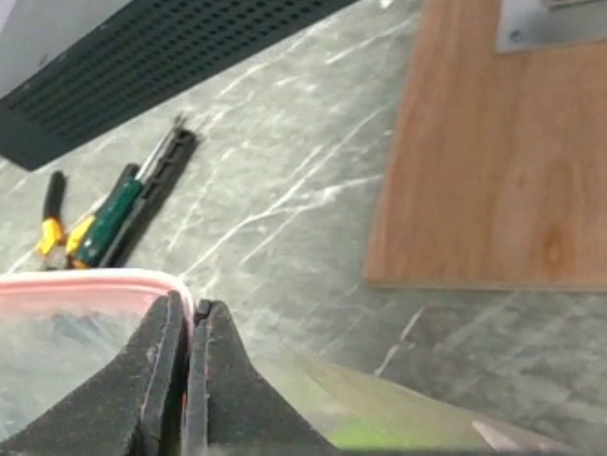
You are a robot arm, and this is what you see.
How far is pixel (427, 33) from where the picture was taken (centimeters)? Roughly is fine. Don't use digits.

fifty-nine centimetres

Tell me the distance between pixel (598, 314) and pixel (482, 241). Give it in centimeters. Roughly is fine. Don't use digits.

eight centimetres

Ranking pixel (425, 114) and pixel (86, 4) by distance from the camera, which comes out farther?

pixel (425, 114)

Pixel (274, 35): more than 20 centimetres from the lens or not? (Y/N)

Y

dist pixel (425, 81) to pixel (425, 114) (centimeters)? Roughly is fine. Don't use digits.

three centimetres

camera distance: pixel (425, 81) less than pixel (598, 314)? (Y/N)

N

